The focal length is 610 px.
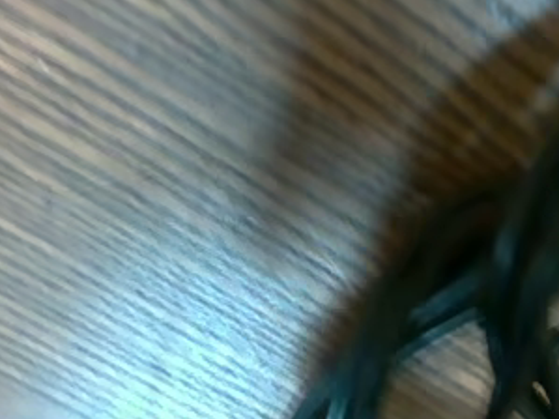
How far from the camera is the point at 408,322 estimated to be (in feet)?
0.385

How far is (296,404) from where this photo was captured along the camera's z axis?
0.133 meters

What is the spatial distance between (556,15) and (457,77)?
0.060 ft

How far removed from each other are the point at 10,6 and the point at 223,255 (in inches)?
2.28

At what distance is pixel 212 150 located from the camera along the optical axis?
0.377 ft

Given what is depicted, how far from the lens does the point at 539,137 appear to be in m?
0.107

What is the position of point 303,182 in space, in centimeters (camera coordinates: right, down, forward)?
(0.5, -0.5, 11.5)

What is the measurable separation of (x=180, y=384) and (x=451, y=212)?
0.230ft

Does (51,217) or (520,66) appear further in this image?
(51,217)

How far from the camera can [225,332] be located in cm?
12.8

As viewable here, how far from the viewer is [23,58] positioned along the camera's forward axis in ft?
0.371

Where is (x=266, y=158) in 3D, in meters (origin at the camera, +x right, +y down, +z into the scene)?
(-0.002, -0.009, 0.114)

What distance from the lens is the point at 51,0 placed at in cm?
10.9

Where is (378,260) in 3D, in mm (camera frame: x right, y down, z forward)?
(20, 10, 119)

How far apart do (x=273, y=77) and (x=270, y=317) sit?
4.8 centimetres

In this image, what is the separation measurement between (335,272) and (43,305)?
63 millimetres

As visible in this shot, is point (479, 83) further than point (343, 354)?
No

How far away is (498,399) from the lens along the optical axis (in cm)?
11.8

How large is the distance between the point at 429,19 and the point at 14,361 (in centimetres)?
11.3

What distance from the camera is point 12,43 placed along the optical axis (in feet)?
0.369
